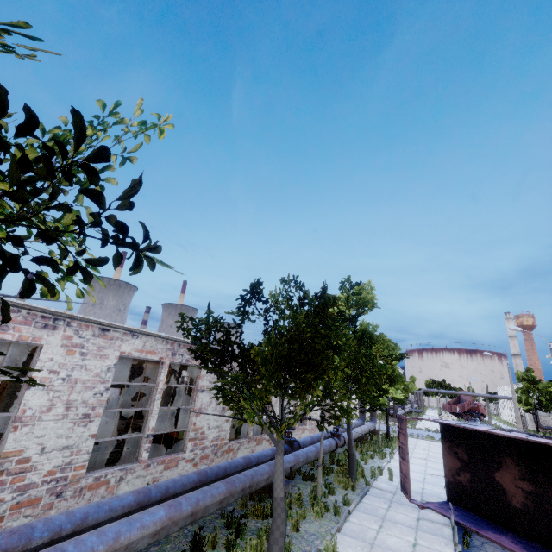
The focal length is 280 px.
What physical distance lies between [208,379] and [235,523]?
16.4ft

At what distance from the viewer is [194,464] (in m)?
10.7

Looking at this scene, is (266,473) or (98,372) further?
(266,473)

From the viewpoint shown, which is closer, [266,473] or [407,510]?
[266,473]

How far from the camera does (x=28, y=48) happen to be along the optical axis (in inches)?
62.6

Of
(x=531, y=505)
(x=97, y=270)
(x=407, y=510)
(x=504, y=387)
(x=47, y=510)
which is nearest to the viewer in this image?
(x=97, y=270)

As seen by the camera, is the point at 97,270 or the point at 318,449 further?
the point at 318,449

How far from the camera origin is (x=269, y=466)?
9.45 metres

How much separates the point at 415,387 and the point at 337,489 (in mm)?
16255

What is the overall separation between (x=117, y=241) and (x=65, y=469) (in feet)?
27.7

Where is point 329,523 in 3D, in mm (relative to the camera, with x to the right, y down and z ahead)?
(1689, 7770, 8648)

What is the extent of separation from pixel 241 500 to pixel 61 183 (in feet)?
33.9

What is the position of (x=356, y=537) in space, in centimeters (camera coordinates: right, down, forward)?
(234, 760, 802)

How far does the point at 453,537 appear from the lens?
850cm

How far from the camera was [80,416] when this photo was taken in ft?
24.3

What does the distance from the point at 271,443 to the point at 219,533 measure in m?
8.59

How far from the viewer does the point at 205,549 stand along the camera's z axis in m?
6.71

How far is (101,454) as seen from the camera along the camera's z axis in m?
8.92

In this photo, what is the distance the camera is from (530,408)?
4525 cm

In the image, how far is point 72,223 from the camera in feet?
5.86

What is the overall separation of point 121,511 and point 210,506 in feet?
6.48

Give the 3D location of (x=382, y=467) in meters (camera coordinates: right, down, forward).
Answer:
(5.81, 10.47, 15.05)

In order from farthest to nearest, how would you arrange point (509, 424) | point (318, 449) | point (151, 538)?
point (509, 424) > point (318, 449) > point (151, 538)
